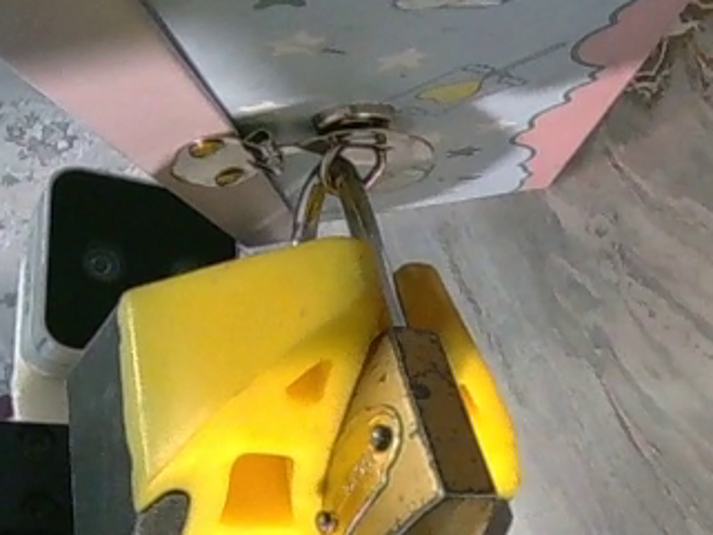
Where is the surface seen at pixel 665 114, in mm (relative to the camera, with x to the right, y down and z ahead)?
(53, -26, 146)

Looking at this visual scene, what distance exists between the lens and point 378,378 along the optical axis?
0.107m

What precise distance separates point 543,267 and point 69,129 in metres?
0.532

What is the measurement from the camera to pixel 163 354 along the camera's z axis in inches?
4.33

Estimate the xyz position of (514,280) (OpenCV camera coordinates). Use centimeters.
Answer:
(4.9, 0.4, 26.5)

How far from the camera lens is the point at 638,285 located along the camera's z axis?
0.552ft

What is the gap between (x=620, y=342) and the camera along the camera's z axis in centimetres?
18.2

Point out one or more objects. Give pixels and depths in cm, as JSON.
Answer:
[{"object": "brass padlock", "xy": [407, 465], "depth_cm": 9.7}]

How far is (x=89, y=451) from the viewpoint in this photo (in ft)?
0.412

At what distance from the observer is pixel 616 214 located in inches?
6.86

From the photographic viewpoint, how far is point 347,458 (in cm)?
10.9

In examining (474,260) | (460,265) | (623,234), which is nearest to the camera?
(623,234)

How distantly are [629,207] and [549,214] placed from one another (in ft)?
0.169

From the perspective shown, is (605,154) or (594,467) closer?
(605,154)

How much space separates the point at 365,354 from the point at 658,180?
0.238 ft

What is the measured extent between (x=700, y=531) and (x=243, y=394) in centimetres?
9.9

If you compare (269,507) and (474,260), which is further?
(474,260)

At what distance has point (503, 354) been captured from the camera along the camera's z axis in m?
0.294
